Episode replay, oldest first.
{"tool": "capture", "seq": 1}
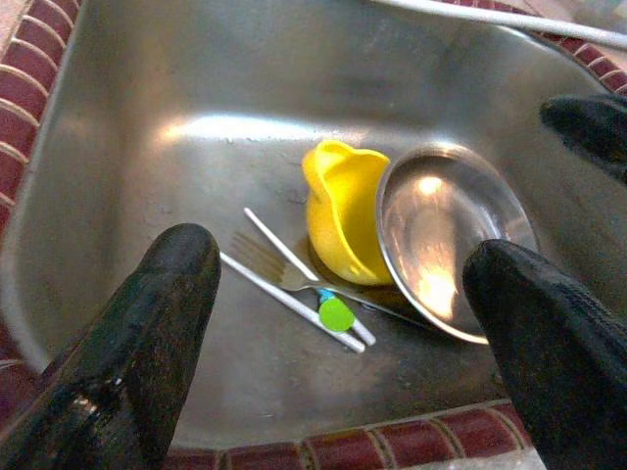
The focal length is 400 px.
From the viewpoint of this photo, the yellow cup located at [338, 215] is 26.6 centimetres away.
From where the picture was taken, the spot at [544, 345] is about 7.3 centimetres away.
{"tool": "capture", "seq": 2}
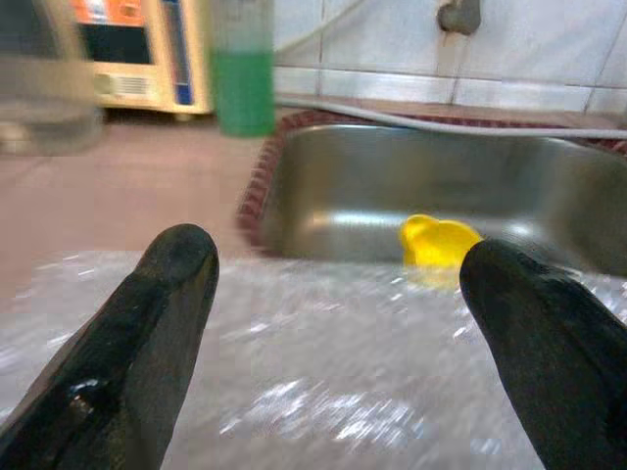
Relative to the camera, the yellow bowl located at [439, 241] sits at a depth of 44.2 centimetres.
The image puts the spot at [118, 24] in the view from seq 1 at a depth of 24.2 centimetres.
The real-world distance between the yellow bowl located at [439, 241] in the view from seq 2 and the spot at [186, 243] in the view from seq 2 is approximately 39.0 centimetres.
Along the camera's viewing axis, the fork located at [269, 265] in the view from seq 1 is 29.4 centimetres out.
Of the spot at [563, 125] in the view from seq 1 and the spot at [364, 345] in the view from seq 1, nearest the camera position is the spot at [563, 125] in the view from seq 1.
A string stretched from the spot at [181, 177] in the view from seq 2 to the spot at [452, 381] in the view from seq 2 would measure 25.5 centimetres.
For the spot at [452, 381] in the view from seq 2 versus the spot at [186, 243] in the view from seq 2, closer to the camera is the spot at [186, 243] in the view from seq 2.
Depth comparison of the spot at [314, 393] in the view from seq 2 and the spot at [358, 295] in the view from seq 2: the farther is the spot at [358, 295] in the view from seq 2.
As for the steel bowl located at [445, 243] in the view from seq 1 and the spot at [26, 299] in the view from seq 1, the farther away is the steel bowl located at [445, 243] in the view from seq 1.
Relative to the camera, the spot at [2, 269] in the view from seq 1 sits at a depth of 11.0 centimetres.
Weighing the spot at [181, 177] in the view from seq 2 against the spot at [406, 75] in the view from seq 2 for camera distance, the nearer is the spot at [181, 177] in the view from seq 2.
